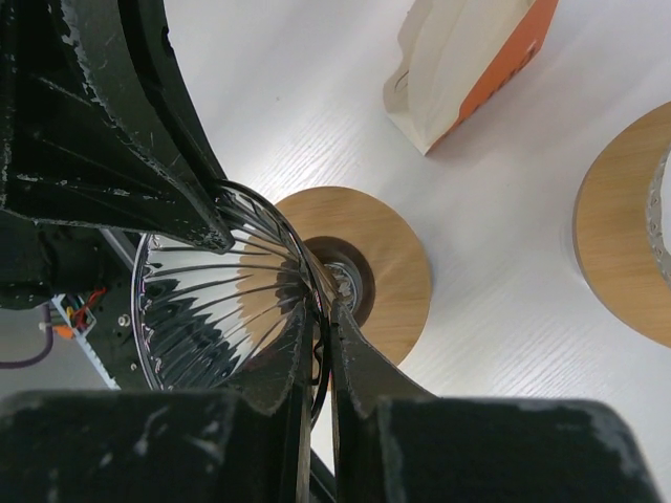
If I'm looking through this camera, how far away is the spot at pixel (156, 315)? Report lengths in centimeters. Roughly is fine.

20 cm

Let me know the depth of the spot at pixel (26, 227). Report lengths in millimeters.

387 mm

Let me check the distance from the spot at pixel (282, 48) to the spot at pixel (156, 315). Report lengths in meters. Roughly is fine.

0.32 m

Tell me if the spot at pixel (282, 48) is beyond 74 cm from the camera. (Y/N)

N

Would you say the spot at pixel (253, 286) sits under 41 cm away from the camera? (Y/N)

Y

